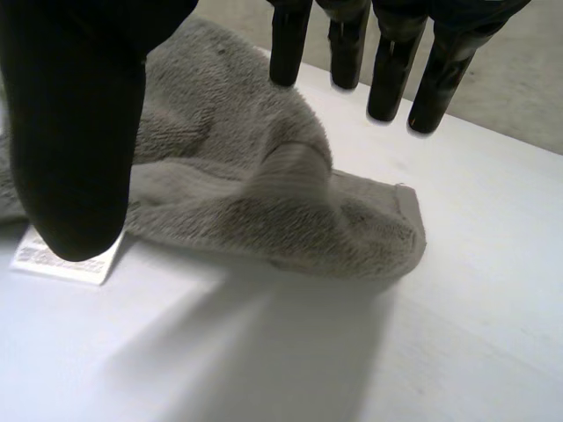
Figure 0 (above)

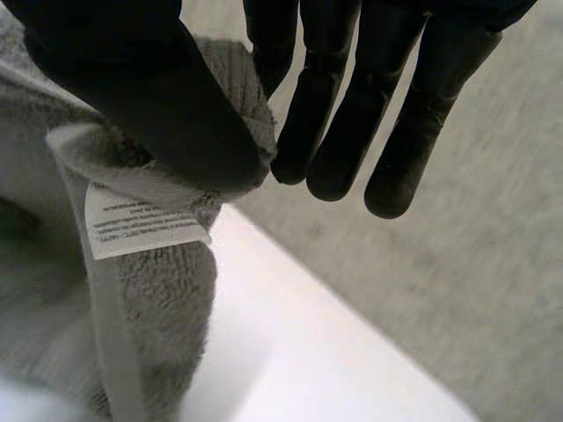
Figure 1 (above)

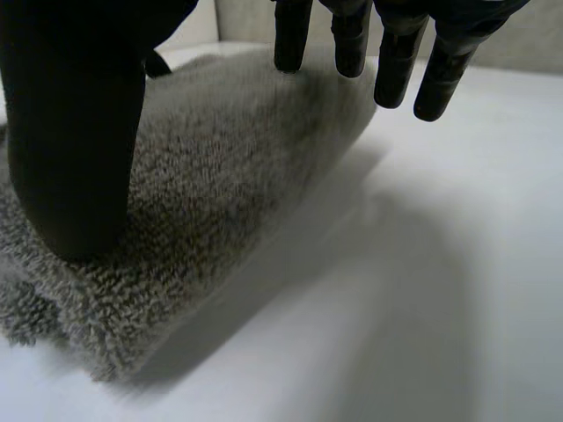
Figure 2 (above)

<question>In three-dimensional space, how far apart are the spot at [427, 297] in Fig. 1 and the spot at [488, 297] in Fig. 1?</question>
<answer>98 mm</answer>
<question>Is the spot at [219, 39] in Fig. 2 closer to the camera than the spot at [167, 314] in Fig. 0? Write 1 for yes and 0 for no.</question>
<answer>0</answer>
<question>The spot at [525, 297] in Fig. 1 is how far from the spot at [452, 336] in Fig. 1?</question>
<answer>135 mm</answer>
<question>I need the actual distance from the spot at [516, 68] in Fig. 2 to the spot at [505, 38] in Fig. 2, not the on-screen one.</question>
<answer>47 mm</answer>
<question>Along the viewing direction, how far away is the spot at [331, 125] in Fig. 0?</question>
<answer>545 mm</answer>
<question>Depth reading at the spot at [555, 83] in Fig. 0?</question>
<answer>554 mm</answer>
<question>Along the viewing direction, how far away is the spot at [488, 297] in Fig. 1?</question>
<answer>587 mm</answer>
